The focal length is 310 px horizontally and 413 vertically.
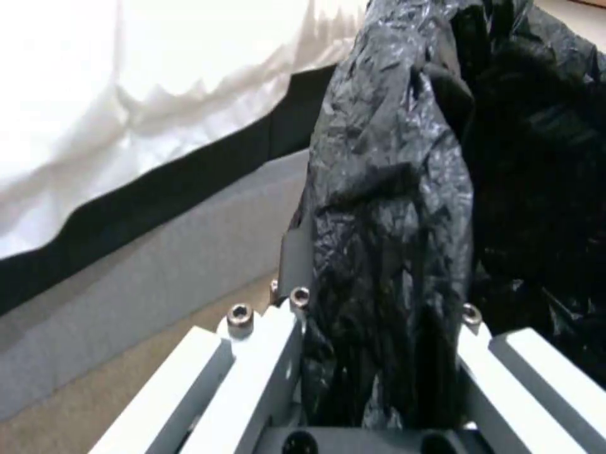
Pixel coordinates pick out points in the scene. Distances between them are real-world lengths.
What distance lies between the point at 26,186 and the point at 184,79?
14.0 cm

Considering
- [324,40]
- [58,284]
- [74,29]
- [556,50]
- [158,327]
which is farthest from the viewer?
[158,327]

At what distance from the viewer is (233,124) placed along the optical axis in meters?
0.370

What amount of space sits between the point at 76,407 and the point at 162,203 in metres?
0.259

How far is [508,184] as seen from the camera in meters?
0.183

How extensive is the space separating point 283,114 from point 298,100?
36 millimetres

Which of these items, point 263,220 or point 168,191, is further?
point 263,220

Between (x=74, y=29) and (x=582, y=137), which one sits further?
(x=74, y=29)

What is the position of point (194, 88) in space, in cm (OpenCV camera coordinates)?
(-10.6, -10.2, 30.1)

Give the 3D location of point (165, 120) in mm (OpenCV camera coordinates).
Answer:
(-136, -80, 306)

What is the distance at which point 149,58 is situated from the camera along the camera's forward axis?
264mm

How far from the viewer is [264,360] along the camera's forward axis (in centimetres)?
8.1

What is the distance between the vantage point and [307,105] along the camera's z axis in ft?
1.837

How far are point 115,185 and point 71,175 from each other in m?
0.044

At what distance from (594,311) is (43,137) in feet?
1.265

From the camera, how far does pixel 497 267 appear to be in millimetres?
205

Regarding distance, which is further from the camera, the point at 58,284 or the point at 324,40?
the point at 324,40

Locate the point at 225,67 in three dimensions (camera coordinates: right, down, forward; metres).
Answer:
(-0.078, -0.122, 0.313)

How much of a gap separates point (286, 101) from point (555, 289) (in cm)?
41.7

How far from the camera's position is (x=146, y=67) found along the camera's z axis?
10.43 inches

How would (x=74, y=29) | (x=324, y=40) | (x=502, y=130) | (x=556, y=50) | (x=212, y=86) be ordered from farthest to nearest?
(x=324, y=40)
(x=212, y=86)
(x=74, y=29)
(x=502, y=130)
(x=556, y=50)

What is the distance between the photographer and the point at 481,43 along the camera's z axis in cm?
14.8

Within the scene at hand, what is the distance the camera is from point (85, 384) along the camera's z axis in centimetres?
45.1
